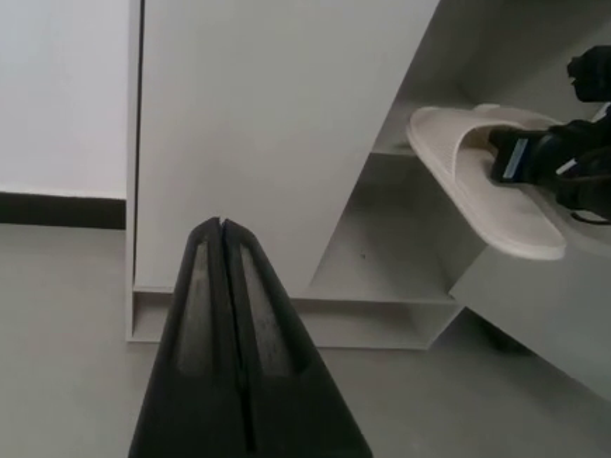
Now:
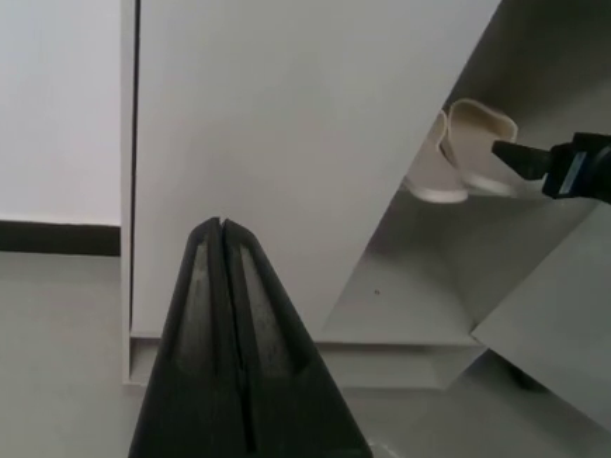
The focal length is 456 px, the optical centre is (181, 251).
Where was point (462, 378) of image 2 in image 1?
[442, 338]
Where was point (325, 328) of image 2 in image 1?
[308, 289]
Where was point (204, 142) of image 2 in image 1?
[202, 101]
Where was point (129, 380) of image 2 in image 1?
[132, 337]
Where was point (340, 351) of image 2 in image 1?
[324, 313]
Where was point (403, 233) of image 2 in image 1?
[387, 204]
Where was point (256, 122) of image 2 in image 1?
[247, 83]
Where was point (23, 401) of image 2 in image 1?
[34, 356]
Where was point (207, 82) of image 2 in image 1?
[204, 45]
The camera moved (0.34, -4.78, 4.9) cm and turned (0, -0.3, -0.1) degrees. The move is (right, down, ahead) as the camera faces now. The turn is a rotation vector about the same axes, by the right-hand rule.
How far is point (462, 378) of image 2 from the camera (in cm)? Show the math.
Match in image 1: (442, 338)
Lens distortion: too large to triangulate
Depth by eye: about 69.5 cm
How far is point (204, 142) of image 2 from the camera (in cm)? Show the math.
Match in image 1: (202, 101)
Lens distortion: small
Corrected for the turn = (202, 101) rotated by (0, 0.3, 0.1) degrees = (205, 101)
Shift in y = 101 - 142 = -41 px
Pixels from centre = 101 - 251 = -150 px
Depth = (focal length * move down - pixels from centre * move ahead) / shift = (456 * (-4.78) - (-150) * 4.9) / (-41) = (-2179.68 - (-735)) / (-41) = -1444.68 / (-41) = 35.2 cm
